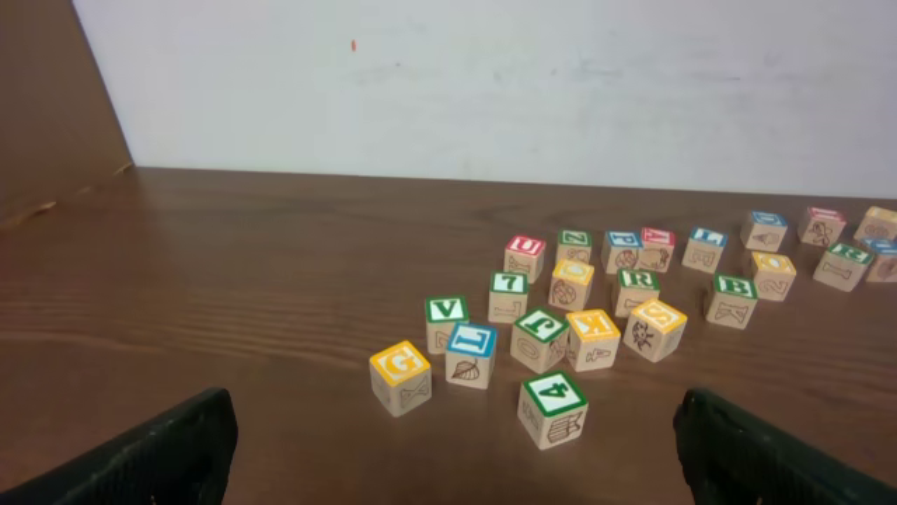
To fit around the block near 400,366, the fingers should spread 4 cm.
